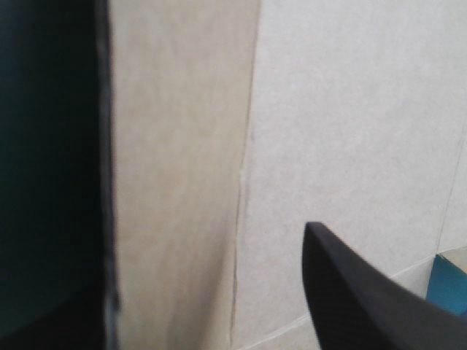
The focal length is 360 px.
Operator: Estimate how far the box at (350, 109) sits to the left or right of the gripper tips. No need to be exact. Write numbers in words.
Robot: right six centimetres
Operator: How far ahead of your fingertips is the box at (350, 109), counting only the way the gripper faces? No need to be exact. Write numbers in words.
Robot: seven centimetres
